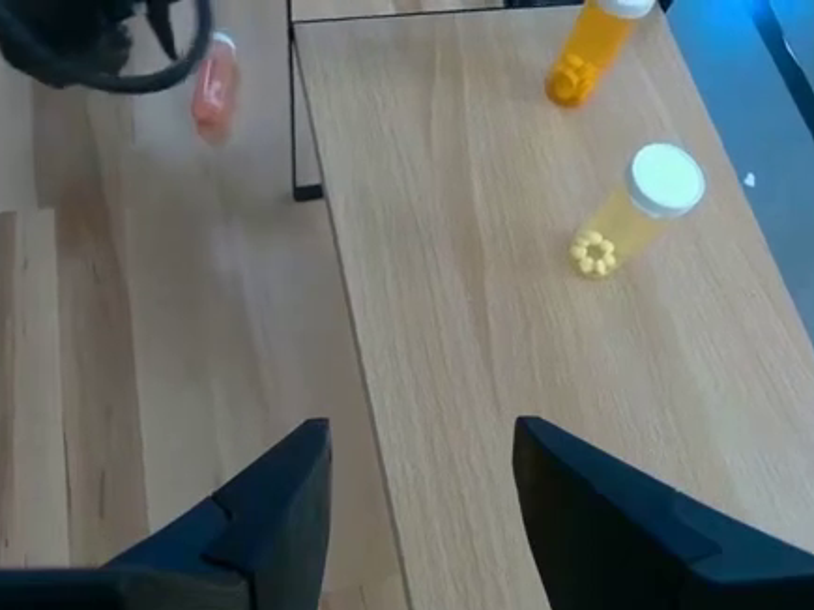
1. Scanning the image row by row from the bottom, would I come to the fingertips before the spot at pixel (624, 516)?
No.
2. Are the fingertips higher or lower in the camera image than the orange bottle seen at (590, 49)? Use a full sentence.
In the camera image, the fingertips appear lower than the orange bottle seen at (590, 49).
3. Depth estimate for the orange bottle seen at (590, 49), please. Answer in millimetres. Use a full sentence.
The orange bottle seen at (590, 49) appears at a camera distance of 265 mm.
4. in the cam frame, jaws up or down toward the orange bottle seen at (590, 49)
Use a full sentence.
In the camera picture, the jaws need to travel toward the orange bottle seen at (590, 49) by going up.
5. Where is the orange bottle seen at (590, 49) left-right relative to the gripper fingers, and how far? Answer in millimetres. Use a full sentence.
The TCP must translate sideways to align with the orange bottle seen at (590, 49), by 83 mm to the right.
